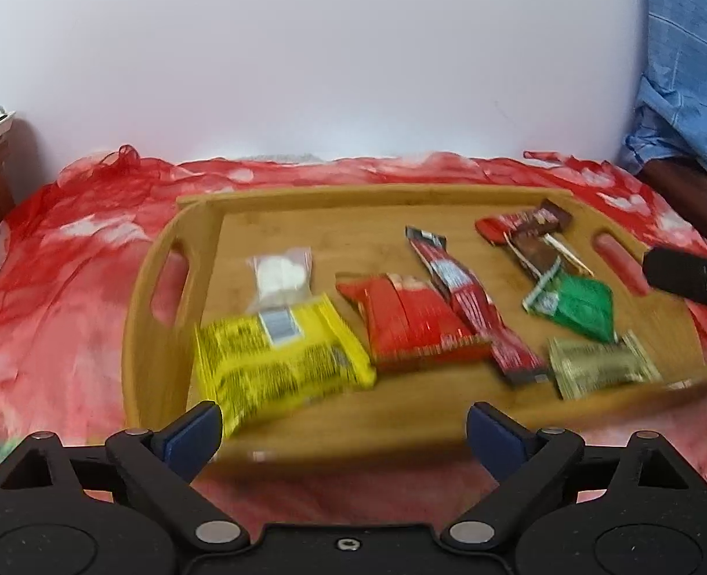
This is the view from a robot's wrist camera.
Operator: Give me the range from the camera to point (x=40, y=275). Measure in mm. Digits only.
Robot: 325
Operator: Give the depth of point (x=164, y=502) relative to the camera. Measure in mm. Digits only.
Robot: 64
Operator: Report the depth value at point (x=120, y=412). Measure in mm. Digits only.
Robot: 209
